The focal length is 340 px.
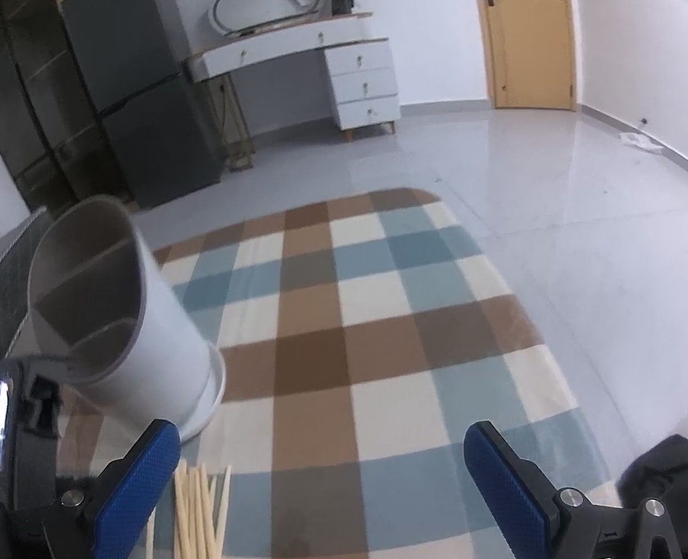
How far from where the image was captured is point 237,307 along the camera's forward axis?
0.354m

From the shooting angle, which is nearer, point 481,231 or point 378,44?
point 481,231

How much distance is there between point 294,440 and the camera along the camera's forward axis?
0.228m

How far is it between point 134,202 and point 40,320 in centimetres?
190.8

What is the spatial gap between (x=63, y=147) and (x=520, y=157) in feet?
7.950

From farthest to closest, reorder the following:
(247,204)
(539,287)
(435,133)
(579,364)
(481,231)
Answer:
(435,133), (247,204), (481,231), (539,287), (579,364)

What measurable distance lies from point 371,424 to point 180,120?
1738 millimetres

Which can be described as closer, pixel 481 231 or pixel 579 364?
pixel 579 364

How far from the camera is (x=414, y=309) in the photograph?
31.0 centimetres

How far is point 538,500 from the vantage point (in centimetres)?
6.0

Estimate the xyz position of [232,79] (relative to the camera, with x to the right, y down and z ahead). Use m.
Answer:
(-0.667, -1.288, 1.831)

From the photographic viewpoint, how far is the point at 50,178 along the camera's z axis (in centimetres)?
145.5

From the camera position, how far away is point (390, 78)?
159.9cm

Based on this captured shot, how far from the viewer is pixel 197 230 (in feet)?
4.360

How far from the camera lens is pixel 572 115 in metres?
2.113

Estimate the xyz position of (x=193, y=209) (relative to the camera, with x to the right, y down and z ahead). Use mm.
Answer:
(-710, -351, 1518)

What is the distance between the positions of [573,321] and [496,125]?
5.414 ft
